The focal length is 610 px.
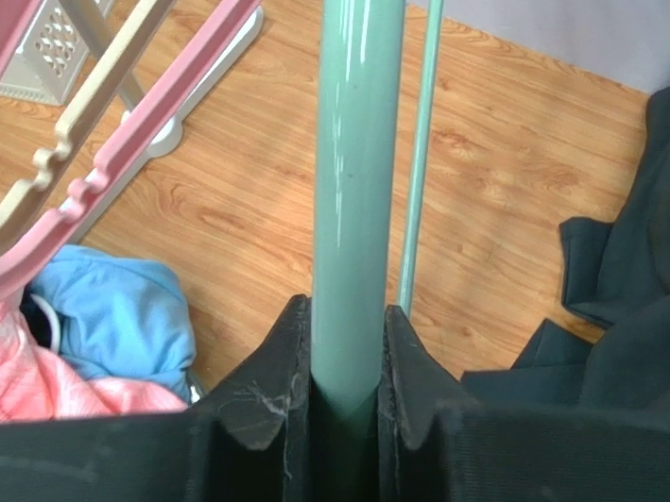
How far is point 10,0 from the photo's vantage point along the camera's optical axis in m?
0.15

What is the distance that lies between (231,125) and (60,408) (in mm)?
354

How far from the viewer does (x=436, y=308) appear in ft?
1.88

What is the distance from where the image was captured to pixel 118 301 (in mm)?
486

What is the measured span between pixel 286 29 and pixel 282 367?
0.68m

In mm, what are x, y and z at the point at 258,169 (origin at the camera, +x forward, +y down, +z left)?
(642, -86, 80)

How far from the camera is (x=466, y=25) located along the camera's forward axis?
0.70 metres

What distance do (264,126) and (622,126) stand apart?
0.38m

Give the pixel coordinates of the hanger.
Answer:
[361,120]

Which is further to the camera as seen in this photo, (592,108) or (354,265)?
(592,108)

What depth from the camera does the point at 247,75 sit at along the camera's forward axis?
69.2 centimetres

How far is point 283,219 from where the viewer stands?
617 millimetres

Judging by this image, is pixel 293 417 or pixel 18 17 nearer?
pixel 293 417

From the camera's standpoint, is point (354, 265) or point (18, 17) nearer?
point (354, 265)

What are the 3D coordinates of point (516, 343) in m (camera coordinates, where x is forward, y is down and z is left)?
(0.554, 0.084, -0.167)

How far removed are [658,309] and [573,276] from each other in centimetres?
17.3

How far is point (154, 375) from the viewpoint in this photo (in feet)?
1.49

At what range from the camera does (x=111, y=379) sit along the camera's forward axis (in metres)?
0.44
